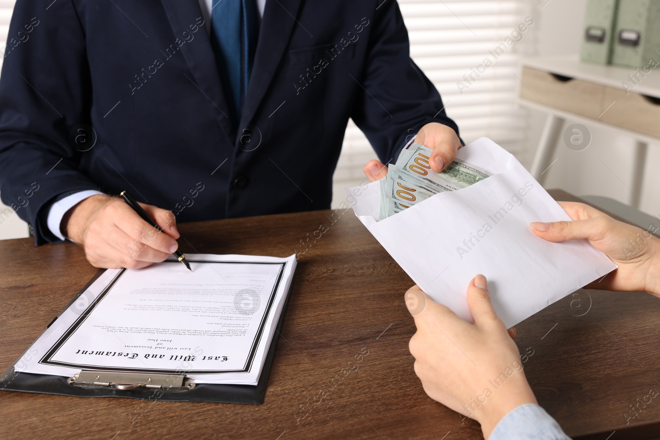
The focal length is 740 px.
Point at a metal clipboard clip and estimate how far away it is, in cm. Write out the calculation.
Position in the image: (130, 380)
Opposite edges: (67, 379), (193, 382)
Size in the image = √((193 - 67)² + (382 - 379)²) = 126 px
True size ≈ 9.1 cm
Depth = focal length · true size / size in the image = 740 · 9.1 / 126 = 53.4 cm
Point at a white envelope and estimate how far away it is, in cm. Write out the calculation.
Position in the image: (485, 238)
Opposite edges: (348, 199), (614, 268)
Size in the image = √((614 - 348)² + (268 - 199)²) = 275 px
True size ≈ 21.4 cm
Depth = focal length · true size / size in the image = 740 · 21.4 / 275 = 57.6 cm
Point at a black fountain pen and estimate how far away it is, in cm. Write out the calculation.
Position in the image: (150, 222)
Opposite edges: (122, 191), (192, 270)
Size in the image = √((192 - 122)² + (270 - 191)²) = 106 px
True size ≈ 9.9 cm
Depth = focal length · true size / size in the image = 740 · 9.9 / 106 = 69.1 cm
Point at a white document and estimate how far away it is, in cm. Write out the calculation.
Position in the image: (173, 321)
Opposite edges: (30, 347), (284, 300)
Size in the image = √((284 - 30)² + (347 - 300)²) = 258 px
True size ≈ 20.7 cm
Depth = focal length · true size / size in the image = 740 · 20.7 / 258 = 59.4 cm
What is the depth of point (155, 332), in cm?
57.7
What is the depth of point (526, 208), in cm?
61.2
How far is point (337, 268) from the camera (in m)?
0.687
